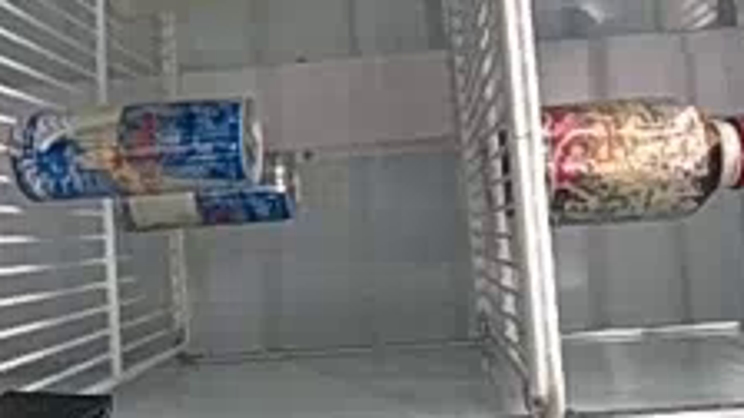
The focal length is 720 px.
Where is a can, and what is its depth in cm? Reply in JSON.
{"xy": [164, 147], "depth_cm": 40.1}
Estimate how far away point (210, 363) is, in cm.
64.9
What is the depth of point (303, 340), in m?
0.70
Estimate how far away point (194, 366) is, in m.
0.64
